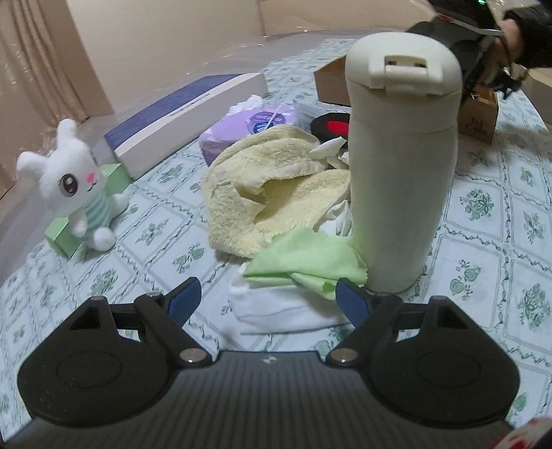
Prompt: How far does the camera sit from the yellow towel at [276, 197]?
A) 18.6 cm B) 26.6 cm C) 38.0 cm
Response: B

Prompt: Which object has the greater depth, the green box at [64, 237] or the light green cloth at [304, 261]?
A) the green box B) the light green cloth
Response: A

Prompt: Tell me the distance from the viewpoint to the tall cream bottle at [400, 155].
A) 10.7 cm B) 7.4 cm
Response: A

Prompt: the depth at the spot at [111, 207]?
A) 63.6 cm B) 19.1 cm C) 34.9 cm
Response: C

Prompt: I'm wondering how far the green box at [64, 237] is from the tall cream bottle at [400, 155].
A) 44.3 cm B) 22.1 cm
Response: A

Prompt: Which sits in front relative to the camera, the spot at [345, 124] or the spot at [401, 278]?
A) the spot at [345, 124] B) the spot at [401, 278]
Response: B

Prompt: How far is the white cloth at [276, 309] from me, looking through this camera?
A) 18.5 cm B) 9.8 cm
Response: A

